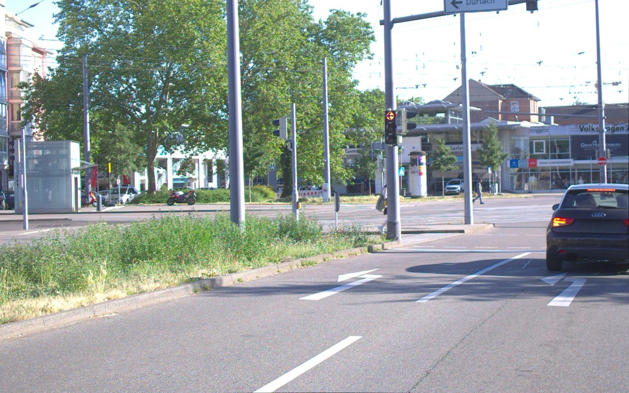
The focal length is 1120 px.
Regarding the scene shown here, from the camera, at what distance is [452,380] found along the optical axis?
336 inches

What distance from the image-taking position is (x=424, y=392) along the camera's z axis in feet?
26.3

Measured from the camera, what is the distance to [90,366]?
29.8 feet

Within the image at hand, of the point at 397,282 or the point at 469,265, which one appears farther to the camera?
the point at 469,265

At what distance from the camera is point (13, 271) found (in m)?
16.1

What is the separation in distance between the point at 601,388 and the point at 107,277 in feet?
24.3

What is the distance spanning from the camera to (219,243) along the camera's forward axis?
67.2 ft

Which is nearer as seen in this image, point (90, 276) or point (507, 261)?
point (90, 276)

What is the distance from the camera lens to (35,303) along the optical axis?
1234 centimetres

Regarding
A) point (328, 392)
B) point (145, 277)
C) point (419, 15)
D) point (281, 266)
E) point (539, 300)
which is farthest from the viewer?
point (419, 15)

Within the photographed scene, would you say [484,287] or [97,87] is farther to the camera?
[97,87]

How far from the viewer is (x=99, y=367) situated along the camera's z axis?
29.2 feet

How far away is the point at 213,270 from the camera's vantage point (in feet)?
55.5

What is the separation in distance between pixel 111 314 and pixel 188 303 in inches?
64.4

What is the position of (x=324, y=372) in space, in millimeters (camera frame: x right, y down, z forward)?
(95, 1402, 8816)

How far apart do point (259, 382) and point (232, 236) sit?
1068 cm

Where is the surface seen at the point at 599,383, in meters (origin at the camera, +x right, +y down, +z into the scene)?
(2.14, 1.42, 8.37)

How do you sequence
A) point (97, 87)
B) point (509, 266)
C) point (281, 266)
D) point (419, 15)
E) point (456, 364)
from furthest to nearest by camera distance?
point (97, 87) → point (419, 15) → point (509, 266) → point (281, 266) → point (456, 364)

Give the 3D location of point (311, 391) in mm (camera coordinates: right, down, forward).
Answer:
(-8, 1404, 7975)

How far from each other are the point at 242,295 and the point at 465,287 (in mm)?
3179

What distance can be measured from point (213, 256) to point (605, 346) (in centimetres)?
816

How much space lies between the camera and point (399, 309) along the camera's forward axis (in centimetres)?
1290

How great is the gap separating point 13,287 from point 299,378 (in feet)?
26.1
